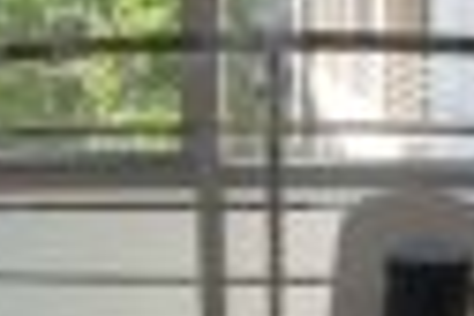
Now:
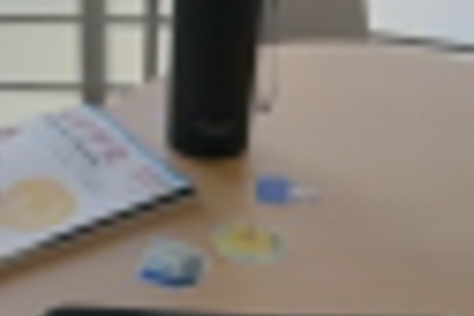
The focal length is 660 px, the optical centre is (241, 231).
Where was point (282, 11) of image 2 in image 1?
hidden
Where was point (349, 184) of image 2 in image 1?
out of view
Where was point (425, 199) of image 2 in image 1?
out of view
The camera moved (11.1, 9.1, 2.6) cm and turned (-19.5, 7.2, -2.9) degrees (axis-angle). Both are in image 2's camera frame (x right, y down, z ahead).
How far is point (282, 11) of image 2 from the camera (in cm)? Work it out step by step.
In image 1: hidden, so can't triangulate
Depth ≈ 127.9 cm
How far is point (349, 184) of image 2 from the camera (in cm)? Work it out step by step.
In image 1: out of view, so can't triangulate
Depth ≈ 60.1 cm
